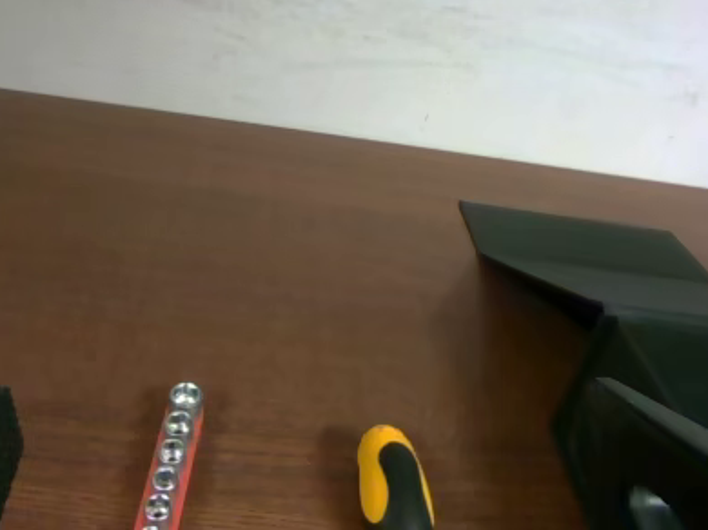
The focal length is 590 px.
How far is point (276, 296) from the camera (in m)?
0.386
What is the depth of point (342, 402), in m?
0.318
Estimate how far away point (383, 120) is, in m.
0.630
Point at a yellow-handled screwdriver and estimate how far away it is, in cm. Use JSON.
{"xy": [394, 485], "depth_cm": 24.3}
